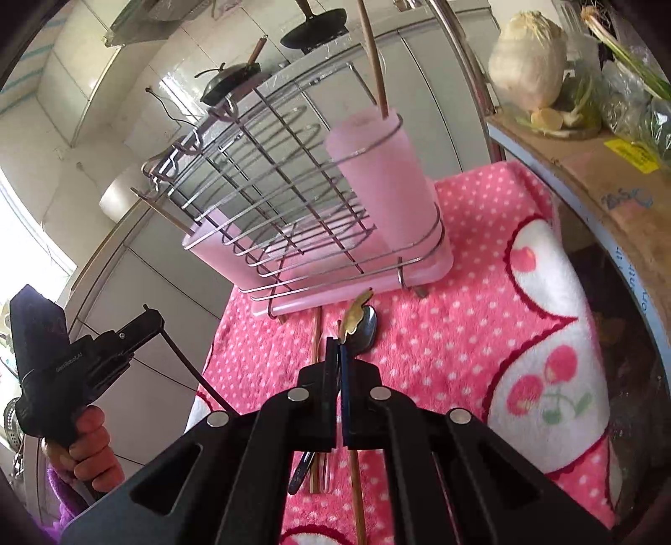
depth of the surface at (x=531, y=254)
Answer:
0.198 meters
depth of the surface at (x=477, y=185)
Answer:
0.283 meters
depth of the surface at (x=157, y=226)
Answer:
0.906 meters
depth of the surface at (x=165, y=364)
Answer:
0.758 meters
depth of the surface at (x=546, y=230)
Answer:
0.192 meters
